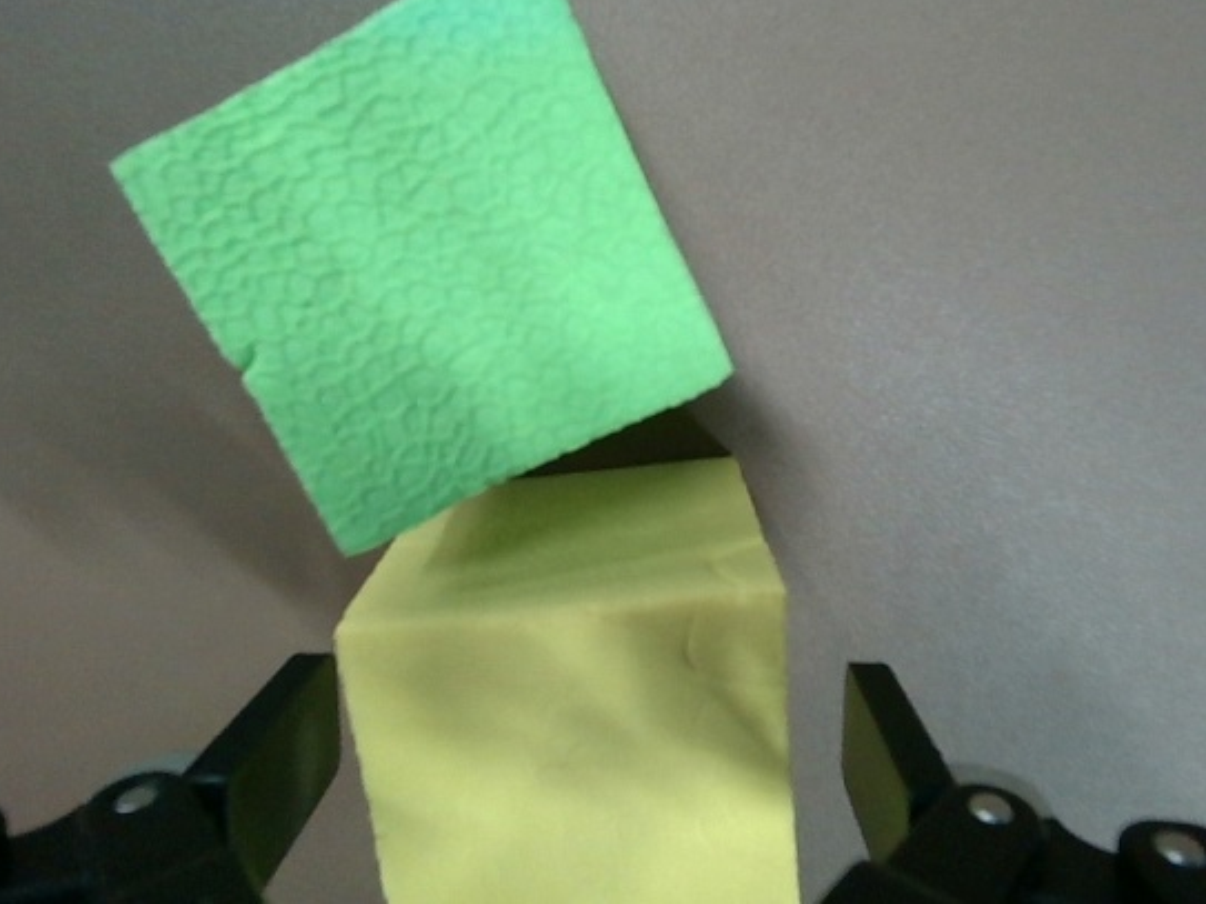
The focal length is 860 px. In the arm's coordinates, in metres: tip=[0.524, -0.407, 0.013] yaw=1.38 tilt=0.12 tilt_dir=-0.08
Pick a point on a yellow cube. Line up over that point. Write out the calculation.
Yellow cube: pixel (574, 727)
Spot straight below the gripper: (592, 705)
Error right in the image ≈ 0.000 m
Error up in the image ≈ 0.022 m (measured in the arm's xy plane; from this camera angle, the point appears below the landing spot)
Image right, in the arm's axes = (cos(yaw), sin(yaw)) = (cos(1.38), sin(1.38)) = (0.190, 0.982)
Image up, in the arm's axes = (-sin(yaw), cos(yaw)) = (-0.982, 0.190)
Move = error right · image right + error up · image up = 0.000 · (0.190, 0.982) + 0.022 · (-0.982, 0.190) = (-0.022, 0.004) m
Target = tip + move = (0.524, -0.407) + (-0.022, 0.004) = (0.502, -0.403) m
Length of the move = √((-0.022)² + 0.004²) = 0.022 m
Lined up before moving (within 0.02 m)? 0.022 ≥ 0.02, so no
